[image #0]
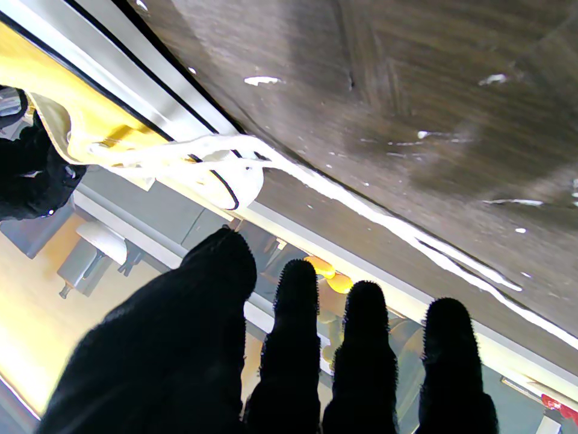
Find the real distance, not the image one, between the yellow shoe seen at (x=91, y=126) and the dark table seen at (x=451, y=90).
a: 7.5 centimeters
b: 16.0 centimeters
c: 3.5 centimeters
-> b
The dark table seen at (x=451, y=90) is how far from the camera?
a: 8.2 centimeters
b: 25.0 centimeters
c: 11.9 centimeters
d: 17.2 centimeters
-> a
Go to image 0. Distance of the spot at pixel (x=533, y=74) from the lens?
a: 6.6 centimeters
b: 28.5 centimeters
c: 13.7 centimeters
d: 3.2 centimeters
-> a
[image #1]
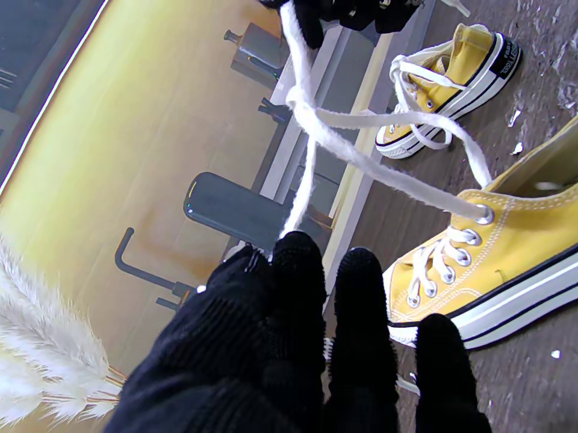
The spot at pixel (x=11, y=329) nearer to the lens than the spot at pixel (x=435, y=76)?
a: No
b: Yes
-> a
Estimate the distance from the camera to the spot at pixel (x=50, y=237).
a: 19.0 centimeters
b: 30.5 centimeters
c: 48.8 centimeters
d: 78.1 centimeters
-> c
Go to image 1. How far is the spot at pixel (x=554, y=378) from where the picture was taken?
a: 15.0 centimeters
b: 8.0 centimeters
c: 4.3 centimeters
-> a
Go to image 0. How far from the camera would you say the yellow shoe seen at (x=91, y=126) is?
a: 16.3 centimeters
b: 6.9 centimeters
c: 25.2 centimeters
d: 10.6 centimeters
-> a
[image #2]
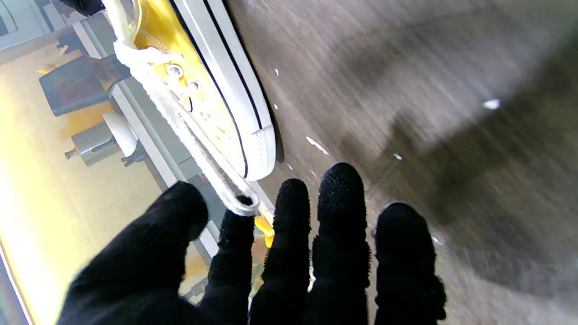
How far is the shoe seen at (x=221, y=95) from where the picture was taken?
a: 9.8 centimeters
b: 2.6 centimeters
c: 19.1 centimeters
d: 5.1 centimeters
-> c
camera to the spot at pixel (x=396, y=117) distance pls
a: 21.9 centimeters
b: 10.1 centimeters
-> b
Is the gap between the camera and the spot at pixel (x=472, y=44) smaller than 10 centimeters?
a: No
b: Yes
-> b
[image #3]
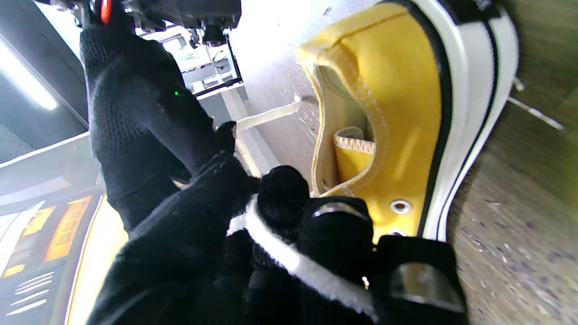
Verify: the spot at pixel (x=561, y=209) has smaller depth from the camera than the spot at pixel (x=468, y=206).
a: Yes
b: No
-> a
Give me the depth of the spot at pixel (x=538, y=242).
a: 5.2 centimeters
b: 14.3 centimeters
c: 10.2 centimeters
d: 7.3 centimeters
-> c
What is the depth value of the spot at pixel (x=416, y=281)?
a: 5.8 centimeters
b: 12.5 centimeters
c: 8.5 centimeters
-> a
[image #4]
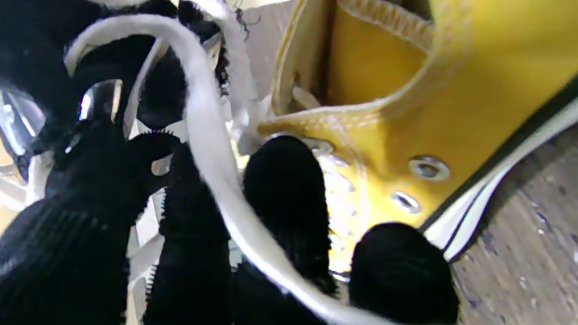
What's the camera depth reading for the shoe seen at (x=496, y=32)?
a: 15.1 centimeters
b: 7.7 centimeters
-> b
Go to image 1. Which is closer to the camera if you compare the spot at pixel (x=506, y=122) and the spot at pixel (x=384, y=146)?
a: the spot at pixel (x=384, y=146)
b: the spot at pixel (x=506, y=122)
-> b
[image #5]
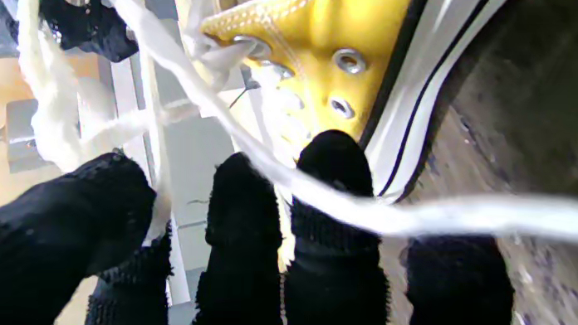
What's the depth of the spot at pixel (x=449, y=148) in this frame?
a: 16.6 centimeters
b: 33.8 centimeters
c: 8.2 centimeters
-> a
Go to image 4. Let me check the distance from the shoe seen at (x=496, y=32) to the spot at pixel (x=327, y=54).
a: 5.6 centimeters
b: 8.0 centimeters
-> a
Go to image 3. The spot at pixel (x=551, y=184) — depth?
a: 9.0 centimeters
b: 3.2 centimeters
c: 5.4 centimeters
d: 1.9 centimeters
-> a
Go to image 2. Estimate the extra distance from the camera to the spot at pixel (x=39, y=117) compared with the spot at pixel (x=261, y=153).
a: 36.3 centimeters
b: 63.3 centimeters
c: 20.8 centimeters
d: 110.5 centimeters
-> a
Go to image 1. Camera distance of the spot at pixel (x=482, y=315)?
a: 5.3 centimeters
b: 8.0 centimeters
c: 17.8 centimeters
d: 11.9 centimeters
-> c
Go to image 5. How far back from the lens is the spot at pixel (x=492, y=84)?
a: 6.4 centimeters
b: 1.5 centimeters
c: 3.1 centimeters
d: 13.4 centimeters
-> d
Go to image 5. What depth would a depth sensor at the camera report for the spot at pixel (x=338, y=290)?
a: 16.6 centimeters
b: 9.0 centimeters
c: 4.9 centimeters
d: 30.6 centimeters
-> b
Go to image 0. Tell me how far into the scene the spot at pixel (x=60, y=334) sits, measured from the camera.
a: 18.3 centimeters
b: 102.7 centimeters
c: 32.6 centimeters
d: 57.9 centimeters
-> d
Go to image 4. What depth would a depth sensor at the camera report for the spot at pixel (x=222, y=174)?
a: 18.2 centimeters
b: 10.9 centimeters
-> b
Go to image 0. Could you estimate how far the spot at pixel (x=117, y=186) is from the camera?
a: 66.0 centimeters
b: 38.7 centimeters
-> a
